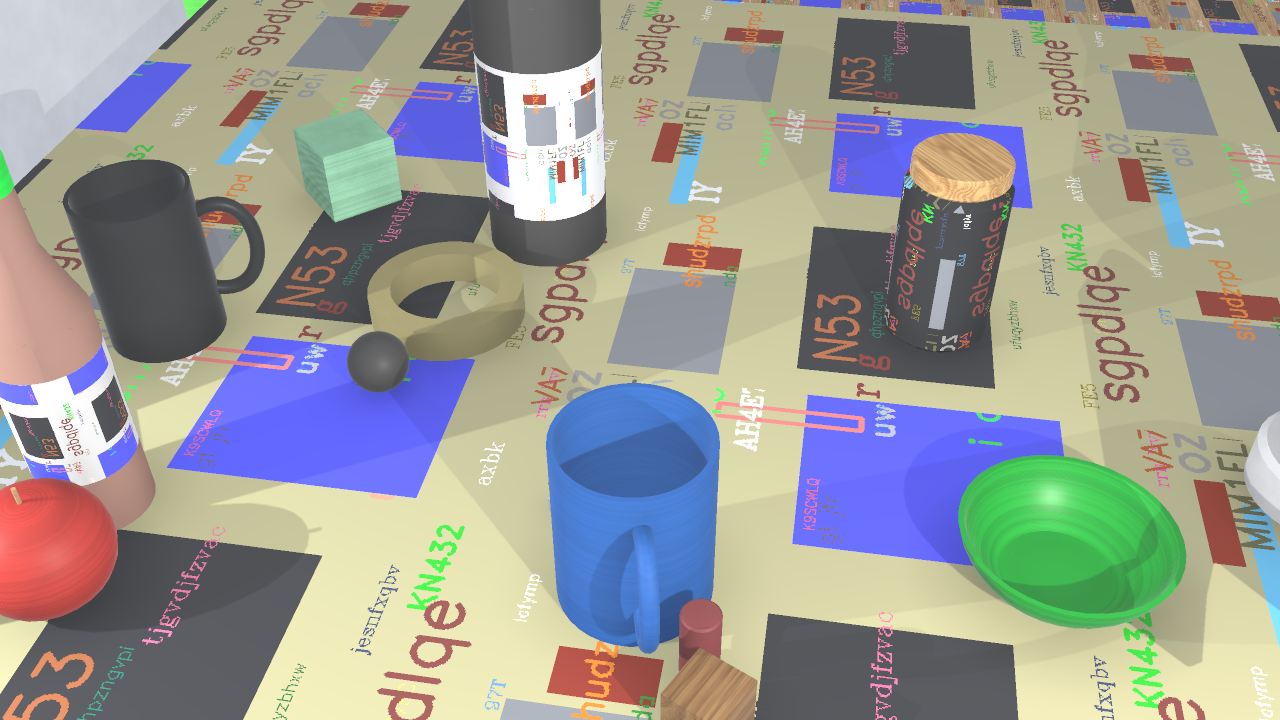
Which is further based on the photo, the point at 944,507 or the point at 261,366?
the point at 261,366

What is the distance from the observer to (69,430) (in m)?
0.677

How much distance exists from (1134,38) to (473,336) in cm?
76.0

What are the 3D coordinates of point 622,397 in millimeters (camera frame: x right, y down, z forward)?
(-9, 20, 662)

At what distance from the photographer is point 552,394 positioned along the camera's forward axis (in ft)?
2.688

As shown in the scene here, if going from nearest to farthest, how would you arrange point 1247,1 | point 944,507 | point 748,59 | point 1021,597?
point 1021,597 → point 944,507 → point 748,59 → point 1247,1

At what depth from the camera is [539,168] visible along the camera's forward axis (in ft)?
2.878

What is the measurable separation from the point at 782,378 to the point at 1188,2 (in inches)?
98.49

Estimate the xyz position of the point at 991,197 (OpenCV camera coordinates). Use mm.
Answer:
(215, -100, 771)

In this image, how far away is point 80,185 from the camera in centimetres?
81.5

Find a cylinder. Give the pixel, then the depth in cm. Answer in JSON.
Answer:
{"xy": [699, 629], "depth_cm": 61.5}

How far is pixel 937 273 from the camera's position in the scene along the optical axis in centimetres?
80.4

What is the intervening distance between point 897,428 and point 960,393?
0.057m

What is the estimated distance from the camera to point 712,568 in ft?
2.200

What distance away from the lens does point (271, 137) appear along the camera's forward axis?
1081mm

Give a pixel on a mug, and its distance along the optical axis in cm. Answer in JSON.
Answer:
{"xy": [621, 532], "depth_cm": 60.7}

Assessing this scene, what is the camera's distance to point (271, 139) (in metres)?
1.078

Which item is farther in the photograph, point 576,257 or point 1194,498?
point 576,257

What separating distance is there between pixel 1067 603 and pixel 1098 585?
2.4 cm
